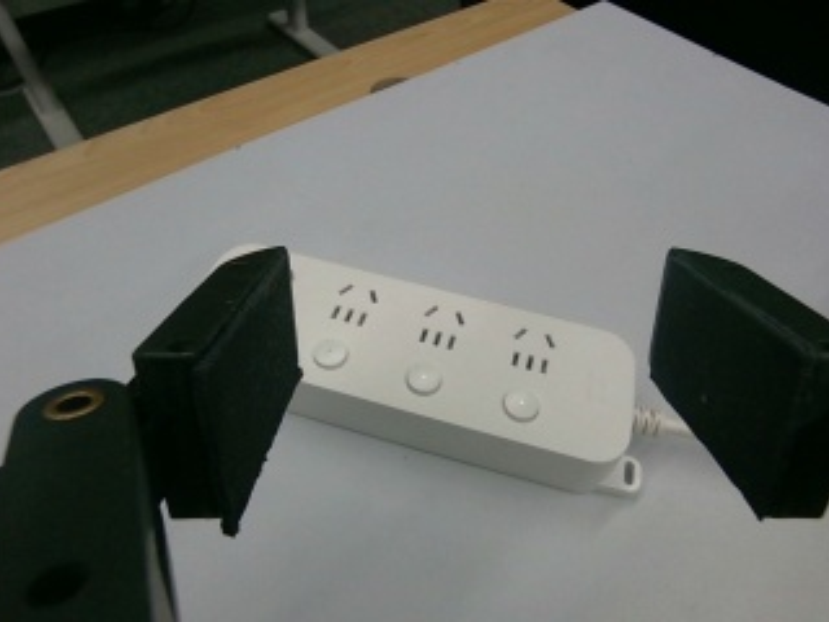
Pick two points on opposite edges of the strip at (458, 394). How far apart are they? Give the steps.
Real size ≈ 7.2 cm
Edges: (444, 453), (483, 300)
Size in the image = √((483 - 444)² + (453 - 300)²) = 158 px
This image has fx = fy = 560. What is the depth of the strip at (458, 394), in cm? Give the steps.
Distance from the camera = focal length × real size / size in the image = 560 × 7.2 / 158 = 25.5 cm
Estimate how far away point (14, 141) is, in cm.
148.9
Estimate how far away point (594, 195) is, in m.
0.365
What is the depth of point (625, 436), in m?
0.225
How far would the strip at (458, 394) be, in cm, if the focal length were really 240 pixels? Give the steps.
Distance from the camera = focal length × real size / size in the image = 240 × 7.2 / 158 = 10.9 cm
